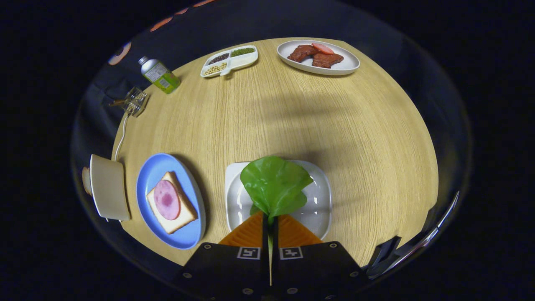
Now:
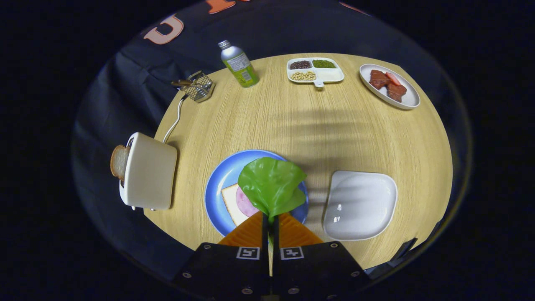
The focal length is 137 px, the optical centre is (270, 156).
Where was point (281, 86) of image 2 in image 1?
[195, 85]
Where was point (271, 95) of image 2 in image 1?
[184, 95]
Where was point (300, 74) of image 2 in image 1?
[214, 67]
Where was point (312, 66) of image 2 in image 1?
[228, 56]
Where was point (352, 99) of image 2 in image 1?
[262, 78]
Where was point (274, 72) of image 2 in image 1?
[195, 73]
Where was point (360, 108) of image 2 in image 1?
[270, 85]
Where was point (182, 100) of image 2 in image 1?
[127, 116]
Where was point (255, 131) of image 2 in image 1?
[167, 135]
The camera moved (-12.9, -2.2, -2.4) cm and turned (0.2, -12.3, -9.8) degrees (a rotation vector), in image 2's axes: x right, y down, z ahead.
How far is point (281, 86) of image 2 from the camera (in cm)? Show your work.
In image 1: (195, 85)
Lens distortion: too large to triangulate
Estimated depth ≈ 33.6 cm
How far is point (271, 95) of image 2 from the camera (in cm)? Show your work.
In image 1: (184, 95)
Lens distortion: too large to triangulate
Estimated depth ≈ 33.4 cm
